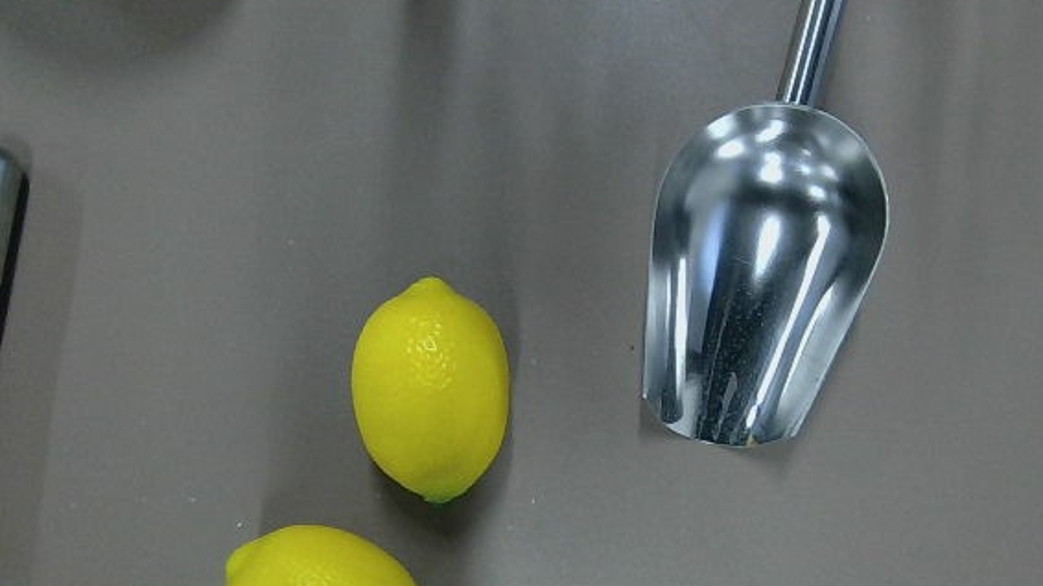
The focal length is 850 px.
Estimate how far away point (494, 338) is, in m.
0.358
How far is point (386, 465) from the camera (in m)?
0.343
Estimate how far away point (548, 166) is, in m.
0.399
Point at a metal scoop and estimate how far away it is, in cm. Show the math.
Position in the image: (771, 209)
Edges: (666, 173), (884, 196)
Size in pixels = sqrt((884 - 666)^2 + (196 - 173)^2) = 219 px
Physical size: about 9.1 cm
Distance = focal length * physical size / size in pixels = 850 * 9.1 / 219 = 35.3 cm
